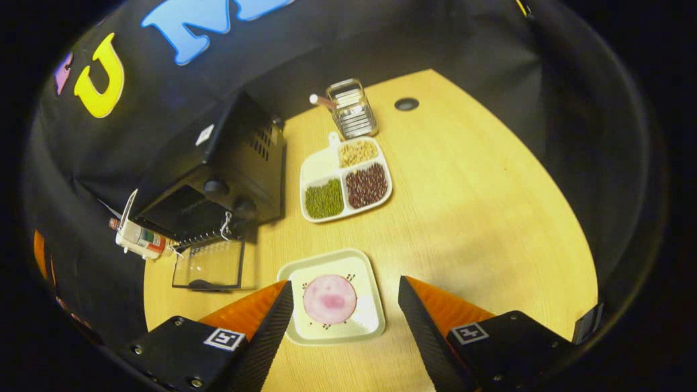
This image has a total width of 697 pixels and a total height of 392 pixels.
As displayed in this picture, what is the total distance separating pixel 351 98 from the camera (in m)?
0.376

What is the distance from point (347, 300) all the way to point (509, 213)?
0.846ft

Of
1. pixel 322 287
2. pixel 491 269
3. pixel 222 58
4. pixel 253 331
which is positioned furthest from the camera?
pixel 222 58

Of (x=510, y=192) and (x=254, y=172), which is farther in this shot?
(x=254, y=172)

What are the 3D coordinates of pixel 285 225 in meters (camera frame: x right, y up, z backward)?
(-0.111, -0.059, -0.367)

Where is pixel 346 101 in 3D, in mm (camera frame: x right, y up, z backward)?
(-3, 203, -374)

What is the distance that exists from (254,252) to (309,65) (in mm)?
478

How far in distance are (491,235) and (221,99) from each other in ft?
2.113

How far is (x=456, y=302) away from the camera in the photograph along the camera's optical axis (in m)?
0.100

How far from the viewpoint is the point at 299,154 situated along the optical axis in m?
0.457

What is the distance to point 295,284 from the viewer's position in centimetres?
29.3

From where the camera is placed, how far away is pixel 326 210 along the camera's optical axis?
0.337 m

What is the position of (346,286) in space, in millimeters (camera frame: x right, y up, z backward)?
(-2, -138, -265)

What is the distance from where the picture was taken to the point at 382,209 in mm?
315

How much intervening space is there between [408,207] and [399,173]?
0.071 metres

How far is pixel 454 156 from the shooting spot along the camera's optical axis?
0.316 m

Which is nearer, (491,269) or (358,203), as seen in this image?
(491,269)

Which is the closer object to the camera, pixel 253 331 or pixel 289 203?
pixel 253 331

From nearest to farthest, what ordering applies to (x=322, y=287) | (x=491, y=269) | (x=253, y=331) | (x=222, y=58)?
1. (x=253, y=331)
2. (x=491, y=269)
3. (x=322, y=287)
4. (x=222, y=58)

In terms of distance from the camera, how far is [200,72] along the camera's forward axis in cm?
34.4

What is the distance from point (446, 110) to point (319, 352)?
53.3 centimetres

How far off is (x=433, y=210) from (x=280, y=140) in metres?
0.367

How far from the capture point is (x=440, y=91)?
0.421 metres
